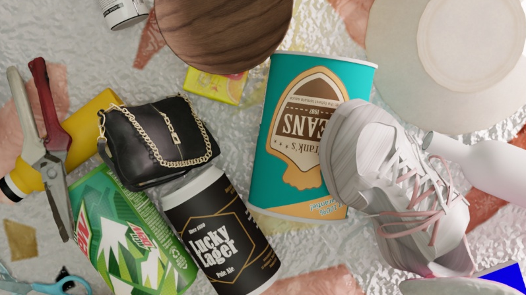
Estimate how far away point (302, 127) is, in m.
0.518
